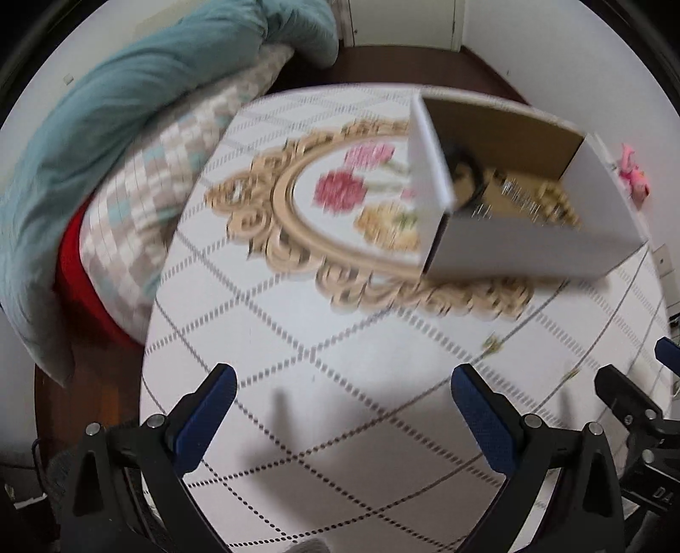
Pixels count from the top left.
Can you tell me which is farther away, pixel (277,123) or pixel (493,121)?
pixel (277,123)
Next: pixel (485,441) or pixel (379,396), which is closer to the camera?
pixel (485,441)
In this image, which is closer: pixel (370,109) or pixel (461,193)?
pixel (461,193)
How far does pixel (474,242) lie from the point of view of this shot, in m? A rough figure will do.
0.13
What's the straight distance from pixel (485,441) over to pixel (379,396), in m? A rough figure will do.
0.08
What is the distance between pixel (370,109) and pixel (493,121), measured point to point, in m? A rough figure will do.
0.15
